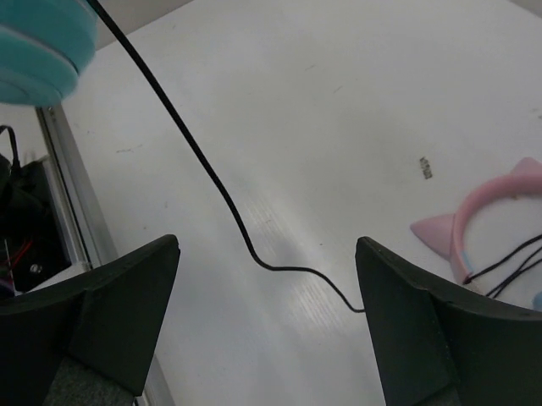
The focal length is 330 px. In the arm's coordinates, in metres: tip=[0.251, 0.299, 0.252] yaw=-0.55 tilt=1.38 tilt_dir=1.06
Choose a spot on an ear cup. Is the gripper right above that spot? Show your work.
Ear cup: at (47, 35)
Spot straight below the gripper: (306, 323)
Gap right in the image ≈ -0.081 m
Gap up in the image ≈ 0.070 m
Image right, in the arm's axes = (cos(yaw), sin(yaw)) = (cos(-0.55), sin(-0.55)) = (0.853, -0.523)
Image up, in the arm's axes = (-sin(yaw), cos(yaw)) = (0.523, 0.853)
Move = gap right × image right + gap up × image up = -0.081 × (0.853, -0.523) + 0.070 × (0.523, 0.853) = (-0.032, 0.102) m
Goal = tip + move = (0.251, 0.299) + (-0.032, 0.102) = (0.219, 0.401) m
Length of the move = √((-0.032)² + 0.102²) = 0.107 m
Lined up (within 0.02 m)? 0.107 ≥ 0.02, so no
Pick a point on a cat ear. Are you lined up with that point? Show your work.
Cat ear: at (434, 230)
Spot straight below the gripper: (306, 323)
Gap right in the image ≈ 0.143 m
Gap up in the image ≈ 0.091 m
Image right, in the arm's axes = (cos(yaw), sin(yaw)) = (cos(-0.55), sin(-0.55)) = (0.853, -0.523)
Image up, in the arm's axes = (-sin(yaw), cos(yaw)) = (0.523, 0.853)
Move = gap right × image right + gap up × image up = 0.143 × (0.853, -0.523) + 0.091 × (0.523, 0.853) = (0.170, 0.003) m
Goal = tip + move = (0.251, 0.299) + (0.170, 0.003) = (0.421, 0.302) m
Length of the move = √(0.170² + 0.003²) = 0.170 m
Lined up (within 0.02 m)? 0.170 ≥ 0.02, so no
